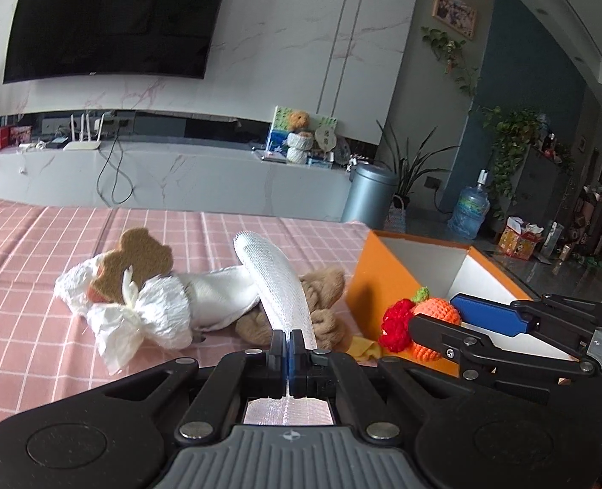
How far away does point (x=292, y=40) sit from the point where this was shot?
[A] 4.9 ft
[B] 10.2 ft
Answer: [A] 4.9 ft
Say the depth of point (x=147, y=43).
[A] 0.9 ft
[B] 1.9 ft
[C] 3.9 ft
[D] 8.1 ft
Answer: [C] 3.9 ft
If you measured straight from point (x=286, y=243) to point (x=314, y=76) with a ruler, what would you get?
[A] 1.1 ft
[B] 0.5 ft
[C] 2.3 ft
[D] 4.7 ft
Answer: [D] 4.7 ft
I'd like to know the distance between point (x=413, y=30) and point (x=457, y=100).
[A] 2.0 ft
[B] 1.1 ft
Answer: [A] 2.0 ft
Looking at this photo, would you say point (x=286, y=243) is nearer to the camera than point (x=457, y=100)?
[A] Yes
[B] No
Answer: [A] Yes
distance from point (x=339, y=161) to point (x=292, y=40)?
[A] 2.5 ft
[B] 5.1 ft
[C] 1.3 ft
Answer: [A] 2.5 ft
